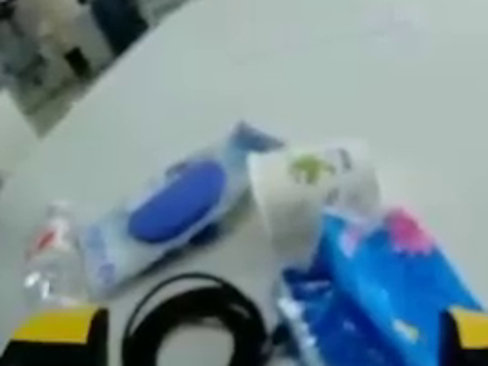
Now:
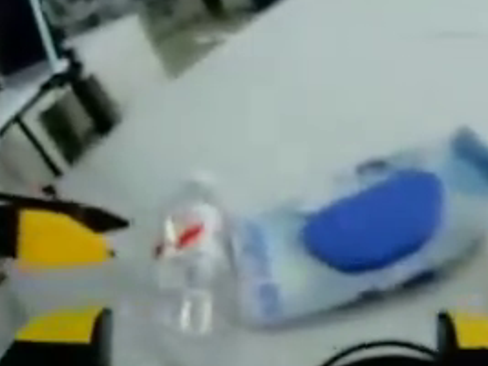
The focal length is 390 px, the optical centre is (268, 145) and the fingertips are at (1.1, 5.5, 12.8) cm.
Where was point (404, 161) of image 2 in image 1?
[198, 159]
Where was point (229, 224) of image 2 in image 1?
[76, 229]
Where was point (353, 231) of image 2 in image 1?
[158, 213]
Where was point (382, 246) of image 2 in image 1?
[178, 218]
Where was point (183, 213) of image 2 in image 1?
[42, 229]
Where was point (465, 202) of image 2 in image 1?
[238, 174]
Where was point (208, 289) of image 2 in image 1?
[62, 274]
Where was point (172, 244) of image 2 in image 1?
[34, 252]
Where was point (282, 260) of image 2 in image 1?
[114, 246]
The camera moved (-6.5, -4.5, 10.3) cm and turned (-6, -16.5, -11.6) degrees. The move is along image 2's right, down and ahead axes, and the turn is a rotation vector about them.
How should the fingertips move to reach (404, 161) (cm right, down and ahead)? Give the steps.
Same point in image 1: (198, 159)
Lens distortion: too large to triangulate
Depth by eye ~ 30.8 cm
Right of the camera ~ 11.3 cm
Down from the camera ~ 1.4 cm
From the fingertips = (right, down, depth) - fingertips = (11.3, 1.4, 30.8) - (1.1, 5.5, 12.8) = (10.2, -4.1, 18.0) cm
Between the fingers? no
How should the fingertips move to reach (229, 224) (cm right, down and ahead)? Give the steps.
Same point in image 1: (76, 229)
Lens distortion: too large to triangulate
Depth by eye ~ 32.8 cm
Right of the camera ~ -3.3 cm
Down from the camera ~ 6.8 cm
From the fingertips = (right, down, depth) - fingertips = (-3.3, 6.8, 32.8) - (1.1, 5.5, 12.8) = (-4.4, 1.3, 20.0) cm
Between the fingers? no
